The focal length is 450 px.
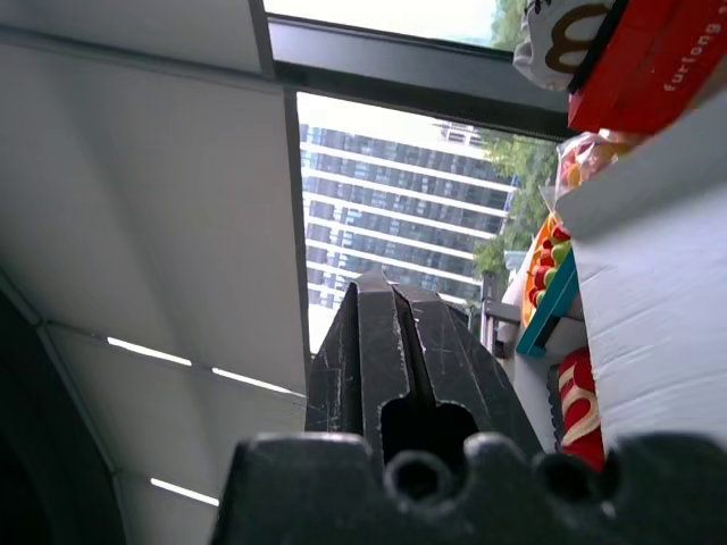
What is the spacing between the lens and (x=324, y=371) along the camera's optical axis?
0.071 m

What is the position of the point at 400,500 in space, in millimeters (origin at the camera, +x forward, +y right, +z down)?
(51, 5, 26)

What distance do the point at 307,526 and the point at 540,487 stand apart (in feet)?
0.089

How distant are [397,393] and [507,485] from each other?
18mm

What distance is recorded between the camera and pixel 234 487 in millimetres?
49

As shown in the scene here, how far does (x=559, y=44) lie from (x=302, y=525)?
1.316 ft

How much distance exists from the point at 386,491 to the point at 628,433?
185 mm

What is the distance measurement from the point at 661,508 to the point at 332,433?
0.130ft

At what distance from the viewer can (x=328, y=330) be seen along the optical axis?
0.260 ft

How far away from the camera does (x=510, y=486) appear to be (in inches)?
2.05

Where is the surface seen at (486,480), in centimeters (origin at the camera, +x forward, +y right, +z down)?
(5.3, 1.5, 2.5)

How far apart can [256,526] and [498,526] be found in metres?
0.025

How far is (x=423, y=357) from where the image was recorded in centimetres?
6.9

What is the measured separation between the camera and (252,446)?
2.10 inches

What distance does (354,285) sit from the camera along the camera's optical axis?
8.6cm

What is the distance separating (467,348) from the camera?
0.072 meters

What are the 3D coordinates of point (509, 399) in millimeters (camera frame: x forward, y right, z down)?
(67, 22, 19)

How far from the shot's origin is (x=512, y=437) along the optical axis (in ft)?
0.207
